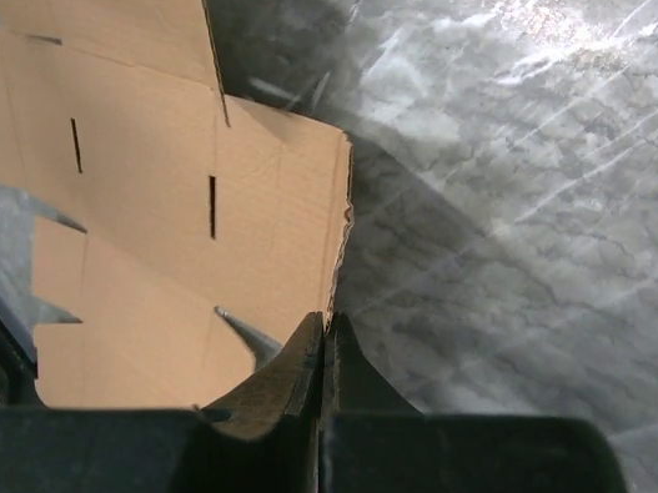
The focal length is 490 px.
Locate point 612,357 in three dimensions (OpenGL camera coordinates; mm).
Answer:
(85, -33, -142)

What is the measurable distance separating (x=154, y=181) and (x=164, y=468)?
215 mm

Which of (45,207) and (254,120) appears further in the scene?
(45,207)

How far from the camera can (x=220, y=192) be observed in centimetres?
20.7

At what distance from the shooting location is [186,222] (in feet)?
0.739

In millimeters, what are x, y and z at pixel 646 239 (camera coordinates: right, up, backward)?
(87, 2, -132)

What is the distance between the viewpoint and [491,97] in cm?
14.9

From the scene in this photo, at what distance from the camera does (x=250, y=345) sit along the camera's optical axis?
0.228m

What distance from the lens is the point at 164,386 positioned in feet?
0.880

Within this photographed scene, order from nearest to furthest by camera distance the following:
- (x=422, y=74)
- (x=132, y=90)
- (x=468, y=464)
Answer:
(x=468, y=464)
(x=422, y=74)
(x=132, y=90)

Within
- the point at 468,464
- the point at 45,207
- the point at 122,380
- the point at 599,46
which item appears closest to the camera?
the point at 468,464

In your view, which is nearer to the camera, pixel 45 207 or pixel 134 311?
pixel 134 311

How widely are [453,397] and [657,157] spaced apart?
0.329ft

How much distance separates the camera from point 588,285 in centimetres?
14.2

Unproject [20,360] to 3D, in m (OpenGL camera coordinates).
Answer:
(-0.238, -0.088, -0.380)

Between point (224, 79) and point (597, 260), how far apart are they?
15.9 centimetres

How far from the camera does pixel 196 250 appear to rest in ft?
0.745

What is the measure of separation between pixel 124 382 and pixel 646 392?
266 mm

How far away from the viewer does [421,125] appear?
0.163 metres

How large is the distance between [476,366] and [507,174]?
6.6 centimetres

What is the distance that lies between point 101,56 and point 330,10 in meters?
0.117

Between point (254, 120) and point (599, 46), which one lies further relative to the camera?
point (254, 120)

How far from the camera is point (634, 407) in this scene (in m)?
0.140
